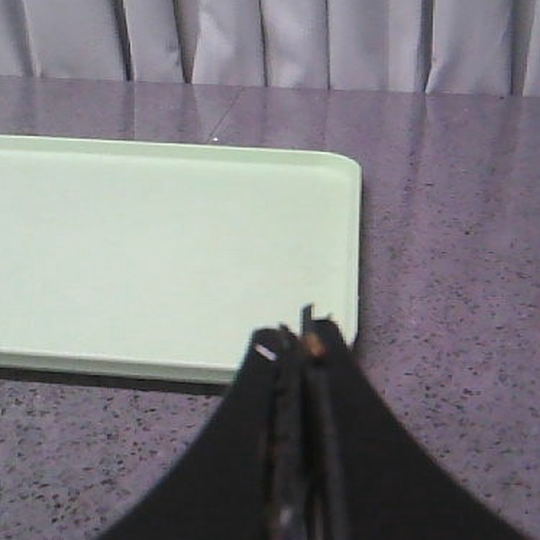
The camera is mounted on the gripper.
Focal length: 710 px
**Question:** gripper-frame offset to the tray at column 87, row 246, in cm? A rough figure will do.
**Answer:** Move 11 cm to the left, 10 cm down and 25 cm forward.

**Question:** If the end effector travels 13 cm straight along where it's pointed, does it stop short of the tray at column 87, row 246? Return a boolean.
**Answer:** True

